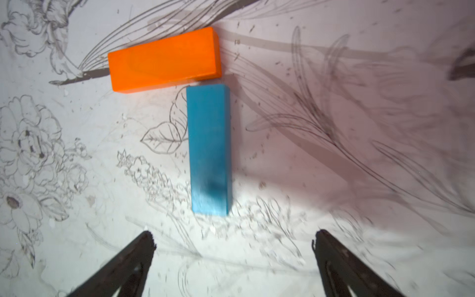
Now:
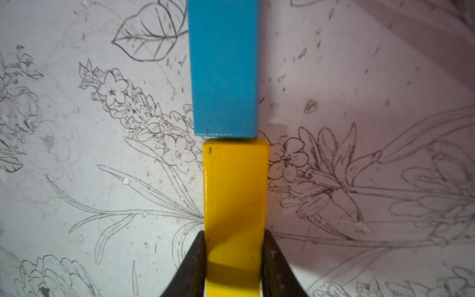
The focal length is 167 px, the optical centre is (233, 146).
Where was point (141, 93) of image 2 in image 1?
[158, 172]
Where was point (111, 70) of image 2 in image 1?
[139, 157]
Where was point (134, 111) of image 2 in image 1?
[153, 183]
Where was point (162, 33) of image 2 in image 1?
[172, 138]
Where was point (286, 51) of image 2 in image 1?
[245, 153]
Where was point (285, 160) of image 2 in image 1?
[250, 217]
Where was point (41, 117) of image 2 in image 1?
[87, 184]
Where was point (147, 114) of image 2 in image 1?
[162, 185]
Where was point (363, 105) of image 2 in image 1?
[291, 186]
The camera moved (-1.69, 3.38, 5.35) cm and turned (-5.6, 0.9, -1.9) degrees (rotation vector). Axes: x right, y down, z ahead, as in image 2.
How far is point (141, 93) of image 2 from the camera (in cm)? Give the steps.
Same point in image 1: (158, 172)
Lens distortion: small
With the camera's turn undone = (158, 172) rotated by (5.6, -0.9, 1.9) degrees = (155, 153)
Disparity in y = 153 - 93 = 60 px
Pixels from centre = 153 - 146 = 7 px
Depth = (focal length * move down - pixels from centre * move ahead) / disparity = (167 * 3.38 - 7 * 5.35) / 60 = (564.46 - 37.45) / 60 = 527.01 / 60 = 8.8 cm
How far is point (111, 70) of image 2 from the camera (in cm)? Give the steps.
Same point in image 1: (139, 157)
Lens distortion: small, but non-square pixels can throw off triangulation
Depth: about 9.9 cm
